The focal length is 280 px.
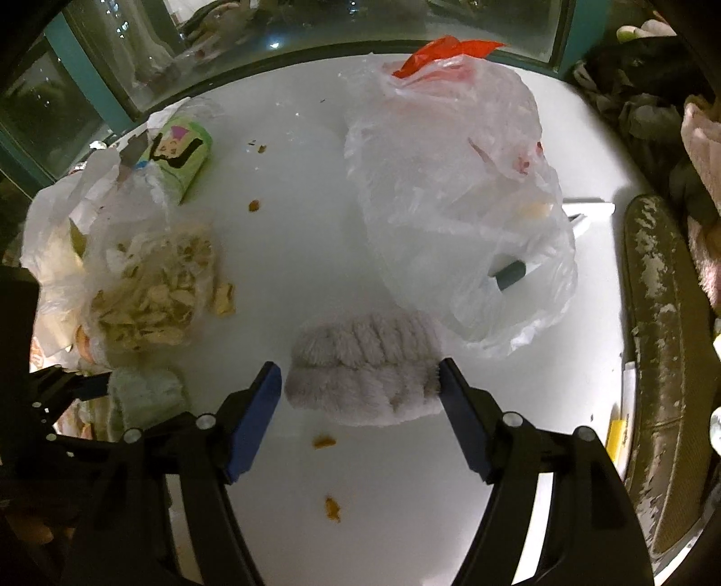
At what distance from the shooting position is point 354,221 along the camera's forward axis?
0.187 m

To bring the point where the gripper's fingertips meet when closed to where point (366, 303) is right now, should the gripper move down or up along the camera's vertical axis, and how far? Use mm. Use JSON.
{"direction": "up", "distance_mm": 34}

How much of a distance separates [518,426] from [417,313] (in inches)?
3.02

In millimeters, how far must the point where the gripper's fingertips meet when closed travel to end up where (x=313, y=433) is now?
51

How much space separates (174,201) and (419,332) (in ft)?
0.672

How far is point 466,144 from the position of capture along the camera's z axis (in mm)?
116

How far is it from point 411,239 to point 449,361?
0.253 ft

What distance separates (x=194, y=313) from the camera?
157 millimetres

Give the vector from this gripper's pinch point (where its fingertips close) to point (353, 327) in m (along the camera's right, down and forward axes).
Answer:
(-0.003, -0.023, 0.001)

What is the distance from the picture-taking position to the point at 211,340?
0.559ft

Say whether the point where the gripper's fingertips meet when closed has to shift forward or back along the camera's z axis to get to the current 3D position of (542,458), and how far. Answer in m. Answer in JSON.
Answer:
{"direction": "back", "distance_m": 0.072}

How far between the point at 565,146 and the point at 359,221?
24.3 cm

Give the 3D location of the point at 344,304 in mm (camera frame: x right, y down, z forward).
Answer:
(-8, 4, 168)

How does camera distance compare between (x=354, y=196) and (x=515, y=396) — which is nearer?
(x=515, y=396)

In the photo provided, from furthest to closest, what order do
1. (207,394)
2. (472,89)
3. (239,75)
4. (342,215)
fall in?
1. (239,75)
2. (342,215)
3. (207,394)
4. (472,89)

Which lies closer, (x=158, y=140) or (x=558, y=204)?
(x=558, y=204)

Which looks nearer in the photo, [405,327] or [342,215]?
[405,327]

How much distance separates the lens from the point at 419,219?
151 mm

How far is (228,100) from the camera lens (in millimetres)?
286

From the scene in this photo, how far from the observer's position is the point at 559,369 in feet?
0.447

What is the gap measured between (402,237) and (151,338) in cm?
16.9

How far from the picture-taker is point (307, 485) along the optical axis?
0.133 meters

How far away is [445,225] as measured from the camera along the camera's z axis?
6.02 inches

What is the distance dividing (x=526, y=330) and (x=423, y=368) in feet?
0.236

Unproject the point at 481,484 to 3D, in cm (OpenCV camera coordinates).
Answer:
(7.2, 10.8, 12.1)

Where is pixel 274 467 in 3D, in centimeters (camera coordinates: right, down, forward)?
(-5.0, 10.2, 13.9)

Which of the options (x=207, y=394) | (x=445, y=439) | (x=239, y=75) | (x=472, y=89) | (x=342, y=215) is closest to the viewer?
(x=472, y=89)
